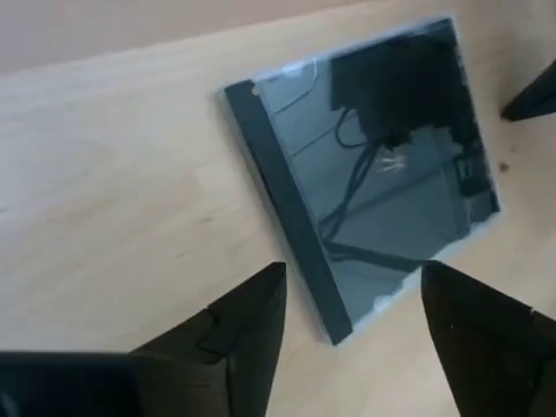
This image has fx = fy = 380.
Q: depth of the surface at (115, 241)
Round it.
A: 14 cm
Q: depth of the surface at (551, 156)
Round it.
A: 27 cm
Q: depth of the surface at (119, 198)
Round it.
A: 14 cm
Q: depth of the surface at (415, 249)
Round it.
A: 21 cm
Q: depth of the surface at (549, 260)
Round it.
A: 28 cm
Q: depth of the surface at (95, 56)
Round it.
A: 14 cm
